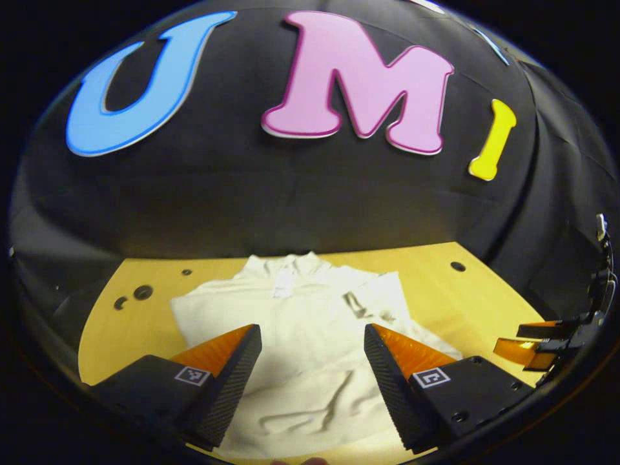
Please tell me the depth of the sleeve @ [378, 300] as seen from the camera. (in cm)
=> About 36.5 centimeters from the camera.
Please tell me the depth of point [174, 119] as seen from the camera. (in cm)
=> About 22.4 centimeters from the camera.
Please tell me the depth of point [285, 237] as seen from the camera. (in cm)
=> About 44.7 centimeters from the camera.
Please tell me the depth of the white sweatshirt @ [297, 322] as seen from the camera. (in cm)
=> About 33.9 centimeters from the camera.
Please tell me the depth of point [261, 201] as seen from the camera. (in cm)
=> About 36.9 centimeters from the camera.
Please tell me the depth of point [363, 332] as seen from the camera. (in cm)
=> About 32.0 centimeters from the camera.
